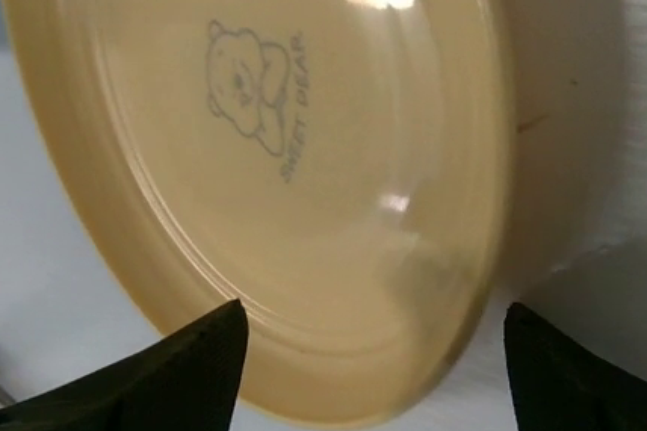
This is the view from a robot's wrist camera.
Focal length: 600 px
How should I move, left or right, to get my gripper in line with the plate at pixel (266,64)? Format: JSON
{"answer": "left"}
how far till the fingertips are even with the plate
Give it in centimeters. Format: JSON
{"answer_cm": 6.4}
